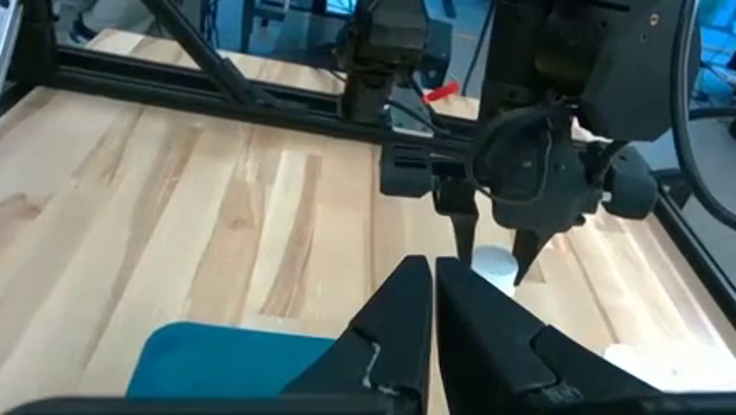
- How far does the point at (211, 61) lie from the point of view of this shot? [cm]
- approximately 59.2cm
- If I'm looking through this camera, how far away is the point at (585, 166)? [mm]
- approximately 329mm
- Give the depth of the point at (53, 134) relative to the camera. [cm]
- approximately 54.1cm
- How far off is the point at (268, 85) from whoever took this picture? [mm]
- approximately 676mm
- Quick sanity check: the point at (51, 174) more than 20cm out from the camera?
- yes
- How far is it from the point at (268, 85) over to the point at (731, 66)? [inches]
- approximately 186.1in
